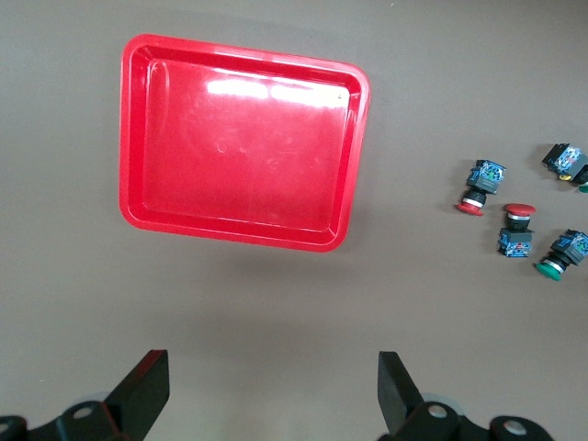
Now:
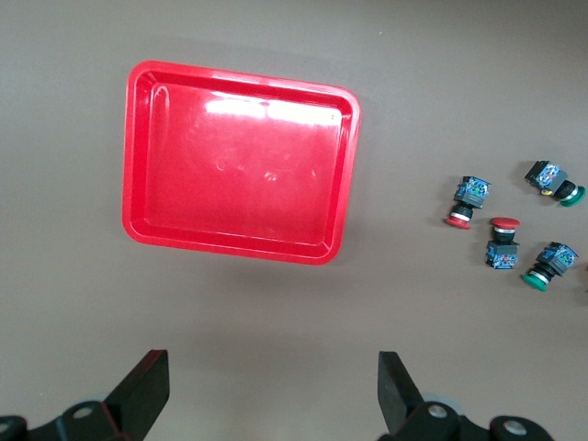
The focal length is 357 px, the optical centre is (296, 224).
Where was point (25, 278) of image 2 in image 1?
[21, 264]
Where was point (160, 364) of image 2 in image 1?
on the gripper
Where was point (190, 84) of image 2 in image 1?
[189, 61]
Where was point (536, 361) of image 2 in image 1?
[546, 352]
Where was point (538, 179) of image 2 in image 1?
[557, 163]
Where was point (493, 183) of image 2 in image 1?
[509, 167]
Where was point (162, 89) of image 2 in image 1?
[159, 65]
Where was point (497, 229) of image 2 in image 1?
[511, 215]
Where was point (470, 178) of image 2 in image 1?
[485, 162]
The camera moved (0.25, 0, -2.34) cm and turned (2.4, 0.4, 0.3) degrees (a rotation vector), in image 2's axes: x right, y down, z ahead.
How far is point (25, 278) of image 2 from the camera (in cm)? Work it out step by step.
Match in image 1: (21, 264)
Lens distortion: small
Corrected for the turn = (21, 264) rotated by (-2.4, -0.4, -0.3) degrees = (16, 281)
Parallax in x = 16 - 25 = -9 px, too small to triangulate
Depth ≈ 57.5 cm
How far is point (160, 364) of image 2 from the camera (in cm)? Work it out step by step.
Match in image 1: it moves with the camera, so can't triangulate
Depth ≈ 14.1 cm
